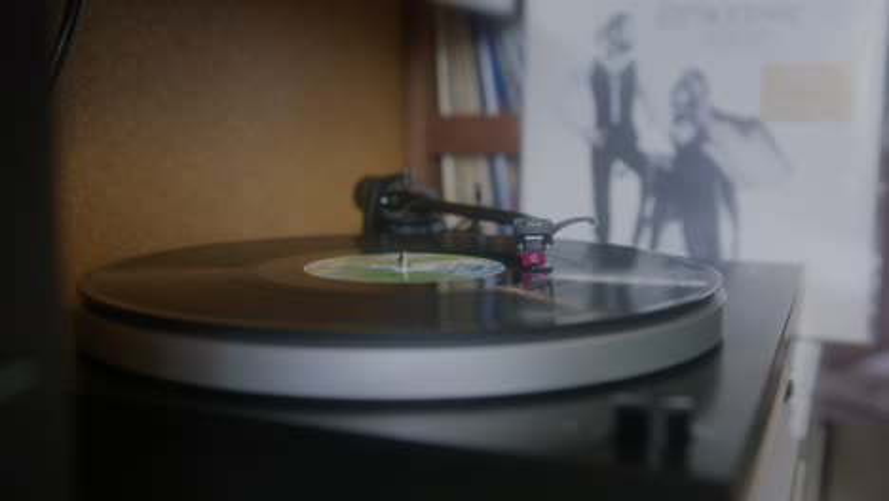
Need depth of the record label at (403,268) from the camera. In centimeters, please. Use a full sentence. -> The z-distance from the camera to the record label at (403,268) is 69.9 cm.
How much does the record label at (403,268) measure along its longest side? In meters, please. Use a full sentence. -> The maximum extent of the record label at (403,268) is roughly 0.105 m.
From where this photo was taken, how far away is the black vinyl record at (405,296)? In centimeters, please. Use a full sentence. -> In camera coordinates, the black vinyl record at (405,296) has a depth of 60.8 cm.
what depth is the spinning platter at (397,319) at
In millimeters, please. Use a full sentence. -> The spinning platter at (397,319) is at a depth of 562 mm.
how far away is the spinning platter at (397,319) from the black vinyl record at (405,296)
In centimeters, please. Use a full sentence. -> The Euclidean distance from the black vinyl record at (405,296) to the spinning platter at (397,319) measures 4.7 cm.
